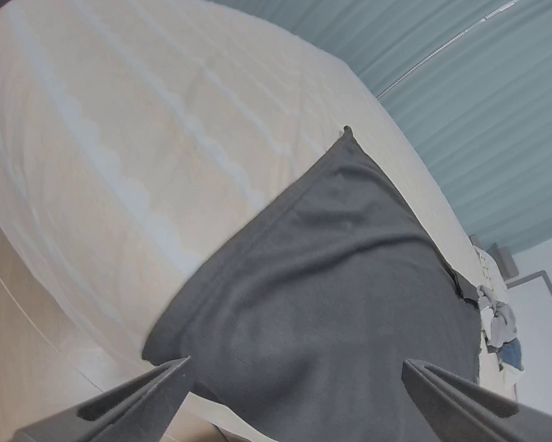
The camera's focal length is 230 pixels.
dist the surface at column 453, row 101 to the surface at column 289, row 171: 62 inches
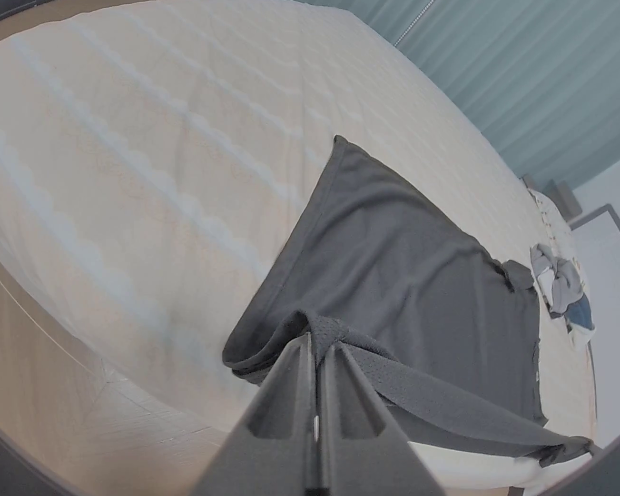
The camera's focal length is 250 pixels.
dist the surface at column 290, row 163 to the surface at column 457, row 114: 43 inches
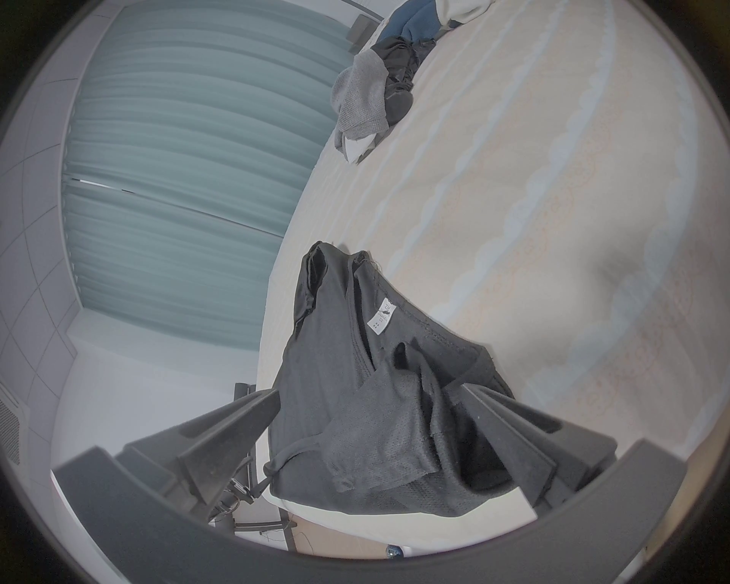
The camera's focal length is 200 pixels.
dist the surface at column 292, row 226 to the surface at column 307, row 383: 39 inches
